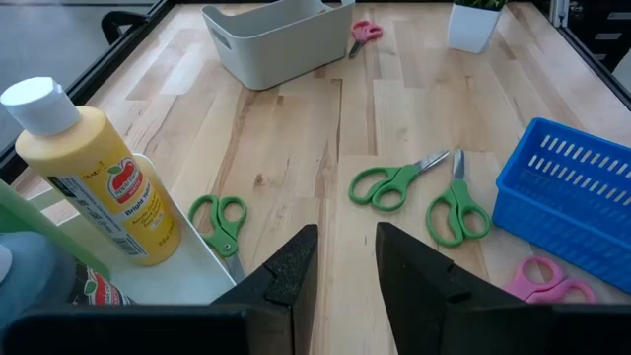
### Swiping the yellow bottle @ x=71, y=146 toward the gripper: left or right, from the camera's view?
right

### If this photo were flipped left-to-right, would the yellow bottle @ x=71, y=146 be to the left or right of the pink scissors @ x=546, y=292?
right

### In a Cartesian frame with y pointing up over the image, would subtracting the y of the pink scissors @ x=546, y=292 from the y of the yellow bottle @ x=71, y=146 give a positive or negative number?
positive

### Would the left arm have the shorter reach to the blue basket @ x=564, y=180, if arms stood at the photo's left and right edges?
no

